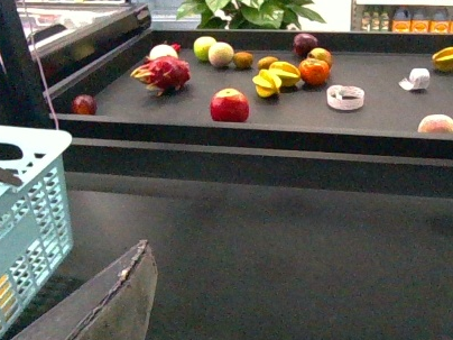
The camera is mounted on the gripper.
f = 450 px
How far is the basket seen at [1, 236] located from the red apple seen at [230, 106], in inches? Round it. It comes to 24 inches.
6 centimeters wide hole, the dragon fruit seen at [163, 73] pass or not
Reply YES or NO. NO
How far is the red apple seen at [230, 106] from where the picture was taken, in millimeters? Looks like 1039 millimeters.
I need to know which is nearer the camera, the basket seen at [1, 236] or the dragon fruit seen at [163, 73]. The basket is nearer.
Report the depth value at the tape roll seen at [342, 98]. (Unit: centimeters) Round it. Estimated at 116 centimeters.
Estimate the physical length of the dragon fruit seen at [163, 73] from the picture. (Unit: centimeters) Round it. Best guess, 14 centimeters.
